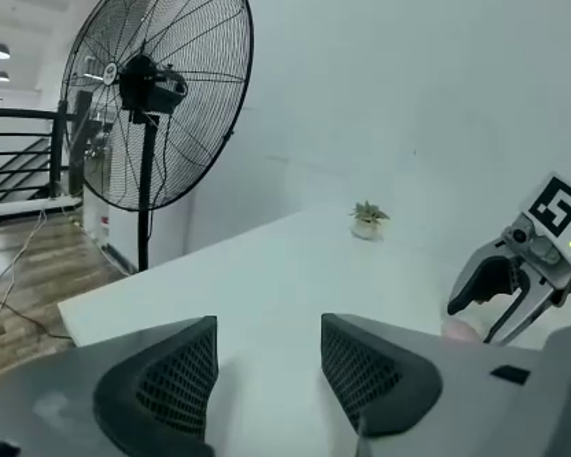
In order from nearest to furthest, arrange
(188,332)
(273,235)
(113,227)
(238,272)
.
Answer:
(188,332)
(238,272)
(273,235)
(113,227)

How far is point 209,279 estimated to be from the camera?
8.13 inches

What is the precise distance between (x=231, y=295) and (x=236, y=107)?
0.684 m

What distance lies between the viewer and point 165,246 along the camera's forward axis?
917 mm

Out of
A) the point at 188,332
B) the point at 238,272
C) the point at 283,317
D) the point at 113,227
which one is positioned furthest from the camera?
the point at 113,227

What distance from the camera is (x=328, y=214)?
0.615 metres

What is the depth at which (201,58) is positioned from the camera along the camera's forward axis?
0.663m

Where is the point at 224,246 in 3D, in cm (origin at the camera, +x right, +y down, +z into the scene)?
(-8.5, 2.6, 28.2)

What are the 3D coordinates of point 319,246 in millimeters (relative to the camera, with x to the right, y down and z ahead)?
(64, 34, 396)

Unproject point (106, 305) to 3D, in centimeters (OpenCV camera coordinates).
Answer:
(-14.0, 6.4, 12.6)

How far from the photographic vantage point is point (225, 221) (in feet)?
2.475

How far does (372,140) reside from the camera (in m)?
0.531

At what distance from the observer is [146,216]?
60.4 centimetres

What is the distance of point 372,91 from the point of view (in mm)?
500

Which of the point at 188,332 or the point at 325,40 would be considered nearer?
the point at 188,332

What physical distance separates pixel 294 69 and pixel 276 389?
29.70 inches

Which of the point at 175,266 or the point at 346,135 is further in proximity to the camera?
the point at 346,135

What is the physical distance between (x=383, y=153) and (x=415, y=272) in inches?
12.81

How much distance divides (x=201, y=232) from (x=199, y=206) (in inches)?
4.28

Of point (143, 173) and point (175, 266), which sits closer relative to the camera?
point (175, 266)

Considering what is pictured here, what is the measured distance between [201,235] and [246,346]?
29.29 inches

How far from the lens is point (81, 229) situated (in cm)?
144.3

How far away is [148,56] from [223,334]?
2.271 ft
